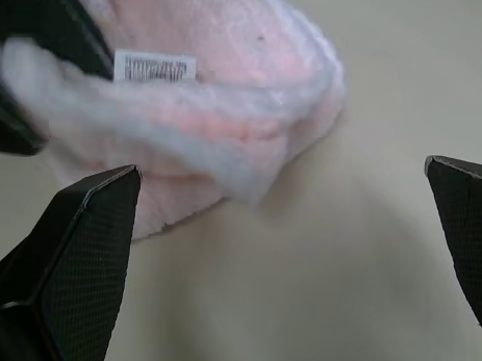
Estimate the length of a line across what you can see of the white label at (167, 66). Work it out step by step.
True size: about 2.5 cm
Edges: (115, 66), (196, 66)
Size in the image = 196 - 115 = 81 px
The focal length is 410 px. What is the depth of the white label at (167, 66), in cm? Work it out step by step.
Depth = focal length * true size / size in the image = 410 * 2.5 / 81 = 12.7 cm
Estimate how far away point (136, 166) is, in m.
0.096
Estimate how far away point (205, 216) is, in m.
0.149
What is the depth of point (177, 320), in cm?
12.5
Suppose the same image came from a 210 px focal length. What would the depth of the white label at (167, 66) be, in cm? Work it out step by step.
Depth = focal length * true size / size in the image = 210 * 2.5 / 81 = 6.5 cm
